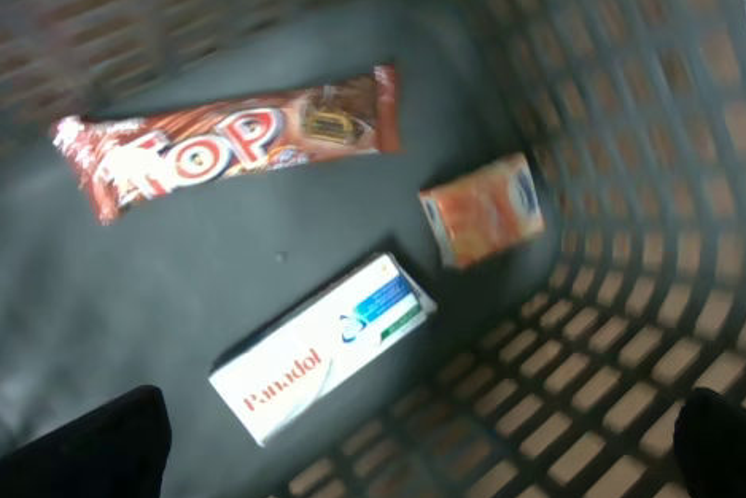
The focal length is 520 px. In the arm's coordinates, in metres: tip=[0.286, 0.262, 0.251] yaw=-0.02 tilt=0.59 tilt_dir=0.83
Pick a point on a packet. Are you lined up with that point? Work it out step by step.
Packet: at (139, 158)
Where the gripper would land: (266, 280)
Offset right in the picture ≈ -0.065 m
Offset up in the picture ≈ 0.067 m
Picture right, in the arm's axes = (cos(yaw), sin(yaw)) = (cos(-0.02), sin(-0.02)) = (1.000, -0.020)
Picture up, in the arm's axes = (-sin(yaw), cos(yaw)) = (0.020, 1.000)
Move = offset right × picture right + offset up × picture up = -0.065 × (1.000, -0.020) + 0.067 × (0.020, 1.000) = (-0.064, 0.068) m
Goal = tip + move = (0.286, 0.262) + (-0.064, 0.068) = (0.222, 0.330) m
Length of the move = √((-0.064)² + 0.068²) = 0.093 m
Lined up (within 0.02 m)? 0.093 ≥ 0.02, so no
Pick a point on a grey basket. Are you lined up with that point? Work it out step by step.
Grey basket: at (694, 72)
Where the gripper would land: (266, 280)
Offset right in the picture ≈ 0.173 m
Offset up in the picture ≈ 0.105 m
Picture right, in the arm's axes = (cos(yaw), sin(yaw)) = (cos(-0.02), sin(-0.02)) = (1.000, -0.020)
Picture up, in the arm's axes = (-sin(yaw), cos(yaw)) = (0.020, 1.000)
Move = offset right × picture right + offset up × picture up = 0.173 × (1.000, -0.020) + 0.105 × (0.020, 1.000) = (0.175, 0.102) m
Goal = tip + move = (0.286, 0.262) + (0.175, 0.102) = (0.461, 0.364) m
Length of the move = √(0.175² + 0.102²) = 0.203 m
Lined up (within 0.02 m)? 0.203 ≥ 0.02, so no
